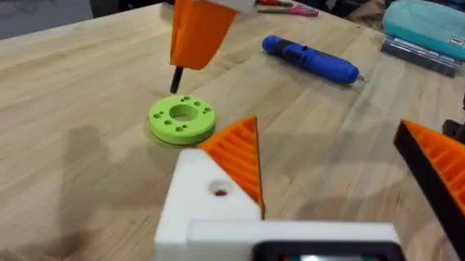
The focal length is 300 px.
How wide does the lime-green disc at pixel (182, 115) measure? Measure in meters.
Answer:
0.085 m
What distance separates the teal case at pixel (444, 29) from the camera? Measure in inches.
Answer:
28.6 in
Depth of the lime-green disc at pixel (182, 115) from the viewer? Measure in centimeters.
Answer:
42.1 cm
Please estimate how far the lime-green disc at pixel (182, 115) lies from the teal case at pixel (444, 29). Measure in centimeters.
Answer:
67.2 cm
